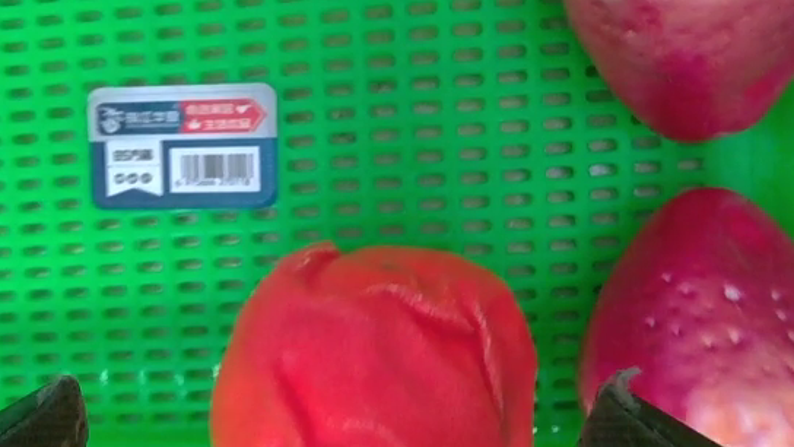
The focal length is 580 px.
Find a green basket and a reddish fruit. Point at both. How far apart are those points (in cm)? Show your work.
Green basket: pixel (450, 120), depth ≈ 15.6 cm
Reddish fruit: pixel (372, 425), depth ≈ 9.9 cm
Gap in the image plane ≈ 6.7 cm
Depth gap = 15.6 - 9.9 = 5.7 cm
Straight-line distance = √(gap in the image plane² + depth gap²) = √(6.7² + 5.7²) = 8.8 cm
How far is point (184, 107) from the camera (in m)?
0.161
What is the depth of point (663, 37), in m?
0.115
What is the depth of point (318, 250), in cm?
12.3
